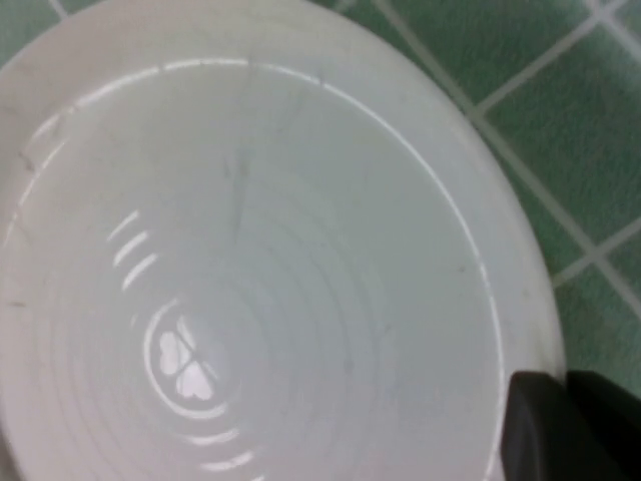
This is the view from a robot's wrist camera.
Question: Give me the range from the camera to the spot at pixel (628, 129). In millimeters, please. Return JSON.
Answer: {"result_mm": 161}

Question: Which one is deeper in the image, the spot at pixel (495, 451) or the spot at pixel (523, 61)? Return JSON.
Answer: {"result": "spot at pixel (523, 61)"}

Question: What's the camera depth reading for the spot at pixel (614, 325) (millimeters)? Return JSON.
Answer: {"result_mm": 163}

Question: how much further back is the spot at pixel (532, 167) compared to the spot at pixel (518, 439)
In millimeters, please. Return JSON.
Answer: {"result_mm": 63}

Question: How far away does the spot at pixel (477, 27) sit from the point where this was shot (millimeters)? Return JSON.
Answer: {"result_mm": 172}

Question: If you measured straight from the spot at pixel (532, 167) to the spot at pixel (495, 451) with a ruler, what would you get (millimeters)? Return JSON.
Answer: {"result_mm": 76}

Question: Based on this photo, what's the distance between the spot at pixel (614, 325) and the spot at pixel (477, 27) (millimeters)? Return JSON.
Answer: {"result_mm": 90}

